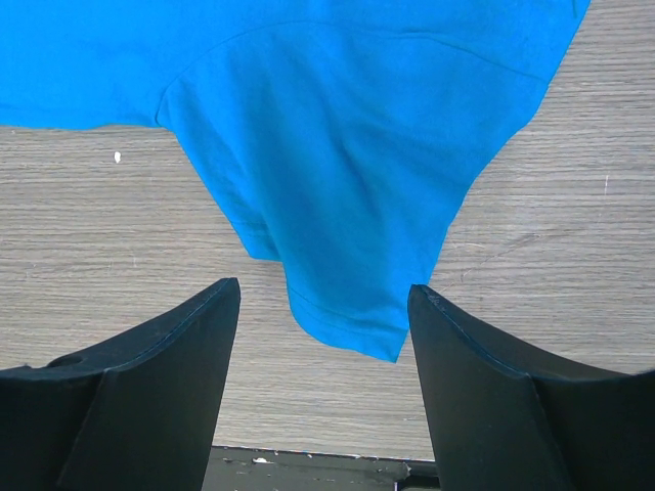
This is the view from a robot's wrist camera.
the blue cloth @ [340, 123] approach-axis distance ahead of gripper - 9.2 centimeters
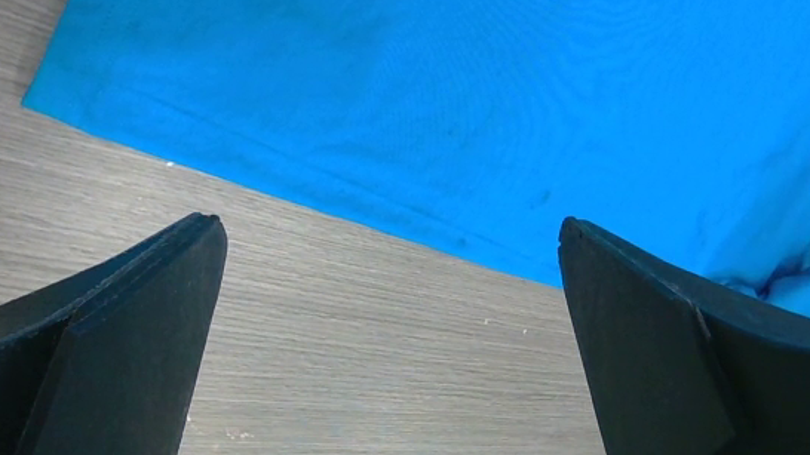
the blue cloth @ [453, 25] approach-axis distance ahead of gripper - 12.8 centimeters
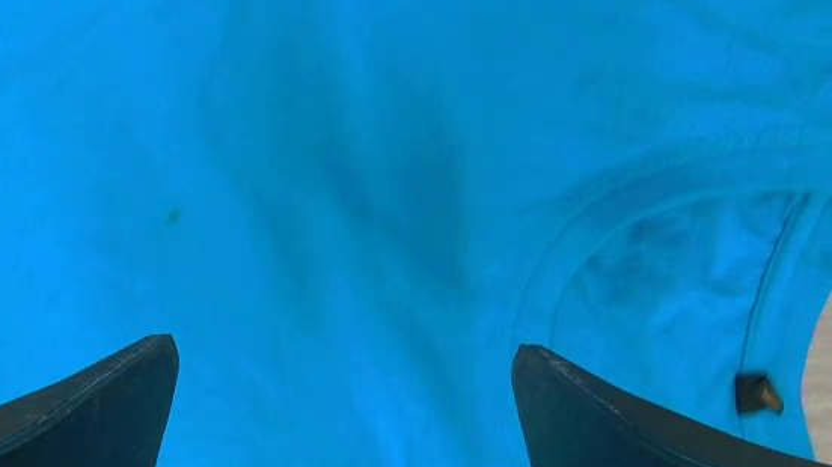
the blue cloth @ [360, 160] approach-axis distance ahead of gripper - 10.7 centimeters
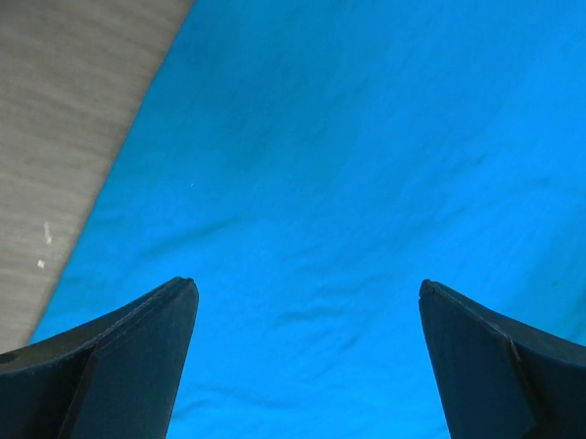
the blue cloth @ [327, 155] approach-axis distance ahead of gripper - 9.7 centimeters
